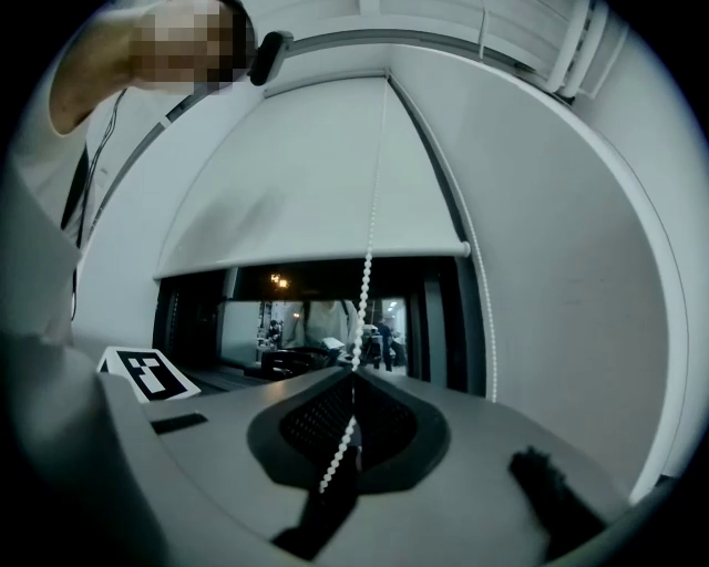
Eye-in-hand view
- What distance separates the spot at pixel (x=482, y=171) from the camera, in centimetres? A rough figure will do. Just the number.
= 18
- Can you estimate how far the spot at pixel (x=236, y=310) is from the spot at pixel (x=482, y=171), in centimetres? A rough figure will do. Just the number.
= 79
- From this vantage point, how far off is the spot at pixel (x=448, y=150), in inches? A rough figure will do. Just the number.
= 11
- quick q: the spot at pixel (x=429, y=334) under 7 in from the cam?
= no
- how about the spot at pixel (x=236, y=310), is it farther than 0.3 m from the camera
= yes
